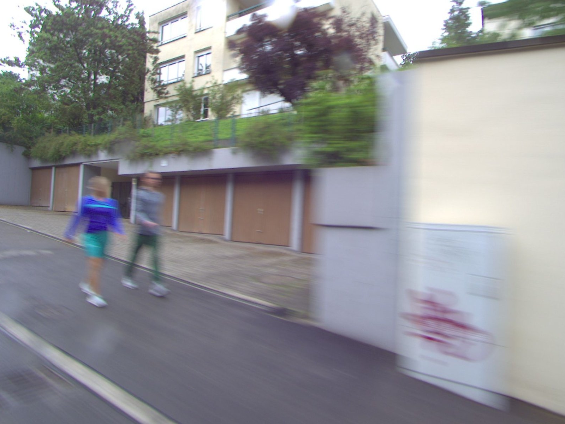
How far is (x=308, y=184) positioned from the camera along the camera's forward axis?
1117 cm

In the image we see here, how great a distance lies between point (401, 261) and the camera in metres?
3.81

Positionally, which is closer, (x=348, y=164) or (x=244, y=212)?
(x=348, y=164)

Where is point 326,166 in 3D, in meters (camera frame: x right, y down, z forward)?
(0.58, -0.58, 4.61)

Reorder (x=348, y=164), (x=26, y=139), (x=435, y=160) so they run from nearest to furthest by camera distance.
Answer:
(x=435, y=160)
(x=348, y=164)
(x=26, y=139)

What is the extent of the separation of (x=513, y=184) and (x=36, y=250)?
8.97 metres

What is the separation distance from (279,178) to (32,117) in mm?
19050

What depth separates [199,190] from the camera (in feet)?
46.0

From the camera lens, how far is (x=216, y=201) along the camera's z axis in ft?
44.2

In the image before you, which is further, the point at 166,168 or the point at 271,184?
the point at 166,168

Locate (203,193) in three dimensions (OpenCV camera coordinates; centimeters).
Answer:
(-310, -68, 1390)

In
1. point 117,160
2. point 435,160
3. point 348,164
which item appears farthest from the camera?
point 117,160

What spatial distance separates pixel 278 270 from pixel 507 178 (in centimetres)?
520

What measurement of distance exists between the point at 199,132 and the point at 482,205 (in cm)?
1448

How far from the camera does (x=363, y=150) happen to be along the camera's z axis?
13.9ft

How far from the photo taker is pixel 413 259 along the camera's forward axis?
148 inches

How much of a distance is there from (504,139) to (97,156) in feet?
57.6

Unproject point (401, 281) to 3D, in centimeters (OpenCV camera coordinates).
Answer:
(132, 74, 381)

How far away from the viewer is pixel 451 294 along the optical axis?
3.18 metres

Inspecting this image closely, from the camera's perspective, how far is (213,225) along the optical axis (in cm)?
1346

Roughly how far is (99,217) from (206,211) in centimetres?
879

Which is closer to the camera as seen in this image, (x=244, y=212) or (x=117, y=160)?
(x=244, y=212)

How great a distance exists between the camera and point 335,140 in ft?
14.5
